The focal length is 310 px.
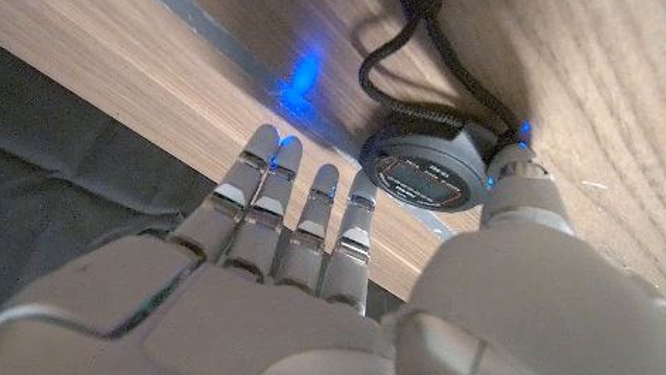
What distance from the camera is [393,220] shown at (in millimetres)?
243

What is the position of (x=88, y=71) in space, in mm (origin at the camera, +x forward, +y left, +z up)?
(247, 195, 85)

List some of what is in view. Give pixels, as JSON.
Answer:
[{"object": "black round stopwatch", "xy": [427, 176]}]

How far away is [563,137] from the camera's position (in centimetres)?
12.1

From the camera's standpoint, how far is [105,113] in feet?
1.076

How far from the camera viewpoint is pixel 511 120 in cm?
12.1

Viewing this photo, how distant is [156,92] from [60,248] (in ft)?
0.636

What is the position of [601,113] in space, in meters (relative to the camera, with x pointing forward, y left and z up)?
(0.108, -0.086, 0.021)

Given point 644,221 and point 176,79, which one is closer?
point 644,221

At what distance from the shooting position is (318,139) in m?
0.190

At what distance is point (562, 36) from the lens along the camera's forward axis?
94 millimetres

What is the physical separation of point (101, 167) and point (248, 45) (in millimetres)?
272

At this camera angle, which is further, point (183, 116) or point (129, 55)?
point (183, 116)

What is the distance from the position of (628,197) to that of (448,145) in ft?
0.252

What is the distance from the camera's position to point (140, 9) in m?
0.156

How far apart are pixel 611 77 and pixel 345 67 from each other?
0.279ft

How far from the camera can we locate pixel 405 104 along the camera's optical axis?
13.4cm

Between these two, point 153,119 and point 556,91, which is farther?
point 153,119
